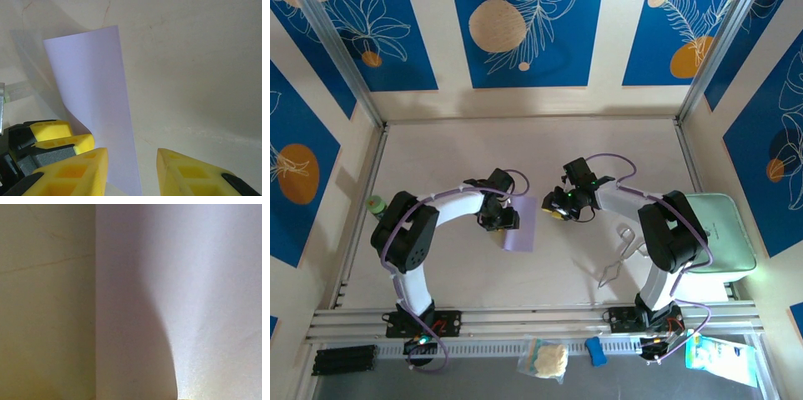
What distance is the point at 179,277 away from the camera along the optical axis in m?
0.077

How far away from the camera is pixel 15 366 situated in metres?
0.072

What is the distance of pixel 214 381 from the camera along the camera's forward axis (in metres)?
0.096

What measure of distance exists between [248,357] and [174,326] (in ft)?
0.113

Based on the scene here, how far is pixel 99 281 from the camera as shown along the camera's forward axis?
7.0 cm

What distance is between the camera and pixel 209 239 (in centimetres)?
7.7

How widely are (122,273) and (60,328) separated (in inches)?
0.88

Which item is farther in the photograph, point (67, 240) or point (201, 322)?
point (201, 322)

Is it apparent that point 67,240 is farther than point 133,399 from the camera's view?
No

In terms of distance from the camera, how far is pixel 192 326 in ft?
0.277

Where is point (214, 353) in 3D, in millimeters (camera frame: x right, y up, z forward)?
(28, -17, 91)

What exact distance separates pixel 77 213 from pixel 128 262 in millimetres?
18

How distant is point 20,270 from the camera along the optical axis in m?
0.064

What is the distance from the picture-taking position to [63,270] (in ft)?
0.219

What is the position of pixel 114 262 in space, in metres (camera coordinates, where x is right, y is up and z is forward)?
(-0.004, 0.010, 0.070)

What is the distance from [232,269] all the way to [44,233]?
0.054 meters

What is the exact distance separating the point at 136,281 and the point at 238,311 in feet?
0.123

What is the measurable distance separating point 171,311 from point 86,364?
0.030m

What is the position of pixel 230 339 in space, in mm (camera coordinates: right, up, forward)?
(33, -13, 92)

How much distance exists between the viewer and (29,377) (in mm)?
74
